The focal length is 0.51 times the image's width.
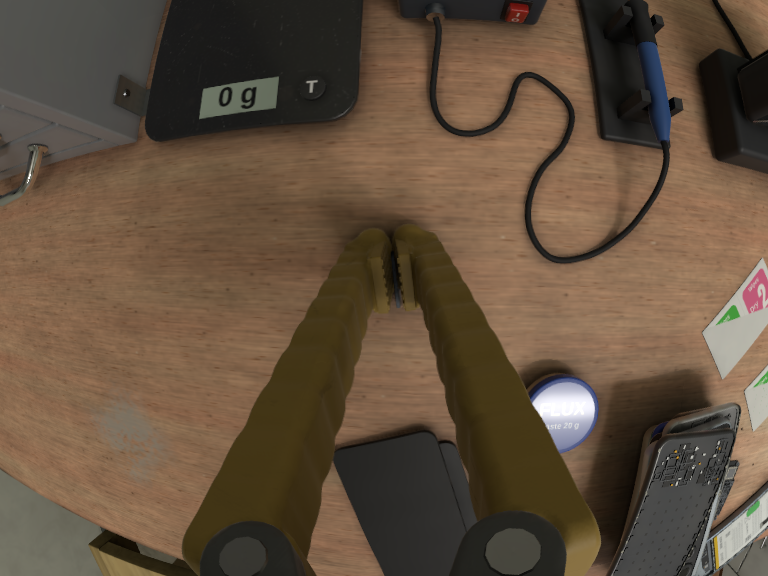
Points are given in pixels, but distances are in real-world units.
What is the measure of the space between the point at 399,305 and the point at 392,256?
2.9 centimetres

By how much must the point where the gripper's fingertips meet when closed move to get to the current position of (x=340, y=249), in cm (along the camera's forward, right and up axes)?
(1.7, -3.4, 0.9)

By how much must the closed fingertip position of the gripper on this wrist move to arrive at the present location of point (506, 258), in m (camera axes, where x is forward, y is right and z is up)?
(0.007, 0.073, 0.003)

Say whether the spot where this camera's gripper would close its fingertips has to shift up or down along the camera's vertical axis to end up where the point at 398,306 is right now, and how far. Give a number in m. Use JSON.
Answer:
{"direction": "down", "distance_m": 0.027}

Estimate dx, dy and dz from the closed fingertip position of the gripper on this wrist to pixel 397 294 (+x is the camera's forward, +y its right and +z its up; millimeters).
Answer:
(-10, 2, -20)

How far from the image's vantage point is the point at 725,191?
8.55 inches

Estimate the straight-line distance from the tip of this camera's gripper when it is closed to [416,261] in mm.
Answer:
42

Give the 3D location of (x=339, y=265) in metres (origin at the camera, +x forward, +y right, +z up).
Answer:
(0.196, -0.023, 0.011)

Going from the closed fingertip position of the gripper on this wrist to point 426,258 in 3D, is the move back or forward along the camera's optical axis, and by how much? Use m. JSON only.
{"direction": "back", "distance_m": 0.045}

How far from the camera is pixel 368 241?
21.7 centimetres

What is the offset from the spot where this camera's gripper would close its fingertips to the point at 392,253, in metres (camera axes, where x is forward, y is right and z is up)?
(-0.010, -0.001, 0.004)

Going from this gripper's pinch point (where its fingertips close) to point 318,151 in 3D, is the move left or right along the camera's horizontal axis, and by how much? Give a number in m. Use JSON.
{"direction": "left", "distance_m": 0.050}

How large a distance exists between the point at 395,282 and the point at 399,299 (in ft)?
0.045

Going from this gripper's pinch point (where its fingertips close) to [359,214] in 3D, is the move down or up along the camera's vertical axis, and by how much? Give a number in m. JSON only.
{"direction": "up", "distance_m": 0.032}

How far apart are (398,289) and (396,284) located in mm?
14

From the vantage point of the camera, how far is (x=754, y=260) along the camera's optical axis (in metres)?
0.217

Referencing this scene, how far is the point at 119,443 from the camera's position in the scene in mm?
282

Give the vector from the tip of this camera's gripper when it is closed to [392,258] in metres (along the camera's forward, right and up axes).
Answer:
(-0.011, -0.001, 0.001)

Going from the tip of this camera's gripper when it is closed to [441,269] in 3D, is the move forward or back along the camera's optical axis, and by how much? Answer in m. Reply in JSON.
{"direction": "back", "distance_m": 0.061}

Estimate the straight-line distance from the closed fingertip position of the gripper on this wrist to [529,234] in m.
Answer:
0.088
